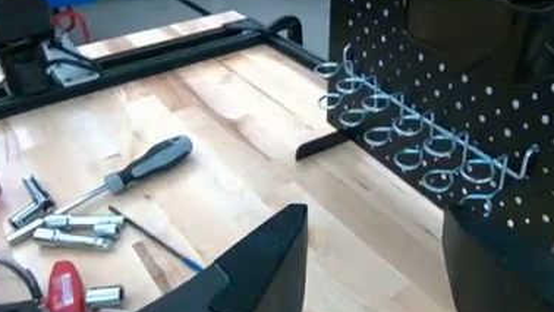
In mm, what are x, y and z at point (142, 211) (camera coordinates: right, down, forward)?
(-135, 56, 506)

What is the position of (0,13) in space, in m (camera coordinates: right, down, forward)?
(-0.316, -0.165, 0.579)

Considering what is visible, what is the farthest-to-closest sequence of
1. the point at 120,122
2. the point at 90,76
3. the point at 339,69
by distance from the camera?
the point at 90,76, the point at 120,122, the point at 339,69

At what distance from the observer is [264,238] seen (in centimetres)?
8.7

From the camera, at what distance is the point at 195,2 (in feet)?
11.408

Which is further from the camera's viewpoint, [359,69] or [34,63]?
[34,63]

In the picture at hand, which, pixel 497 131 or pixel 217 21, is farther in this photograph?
pixel 217 21

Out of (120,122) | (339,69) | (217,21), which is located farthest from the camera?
(217,21)

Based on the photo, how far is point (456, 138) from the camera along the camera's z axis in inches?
15.53

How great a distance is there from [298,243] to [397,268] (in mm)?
362

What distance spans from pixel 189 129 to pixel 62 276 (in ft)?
0.835

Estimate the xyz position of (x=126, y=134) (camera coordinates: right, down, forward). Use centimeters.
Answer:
(-18.9, -2.9, 62.9)

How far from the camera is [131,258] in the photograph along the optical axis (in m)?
0.455

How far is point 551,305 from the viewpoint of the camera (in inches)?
2.36

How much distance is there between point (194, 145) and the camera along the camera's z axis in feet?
1.970

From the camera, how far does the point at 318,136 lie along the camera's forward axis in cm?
60.2

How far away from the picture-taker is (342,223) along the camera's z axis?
47.5cm

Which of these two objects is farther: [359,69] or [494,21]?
[359,69]

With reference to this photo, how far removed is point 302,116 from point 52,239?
32.7 centimetres

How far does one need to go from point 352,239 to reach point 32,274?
0.943ft

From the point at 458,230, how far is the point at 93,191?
496 millimetres

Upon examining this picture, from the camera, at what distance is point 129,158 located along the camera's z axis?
0.584 m

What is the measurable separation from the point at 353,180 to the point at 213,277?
46.6 cm
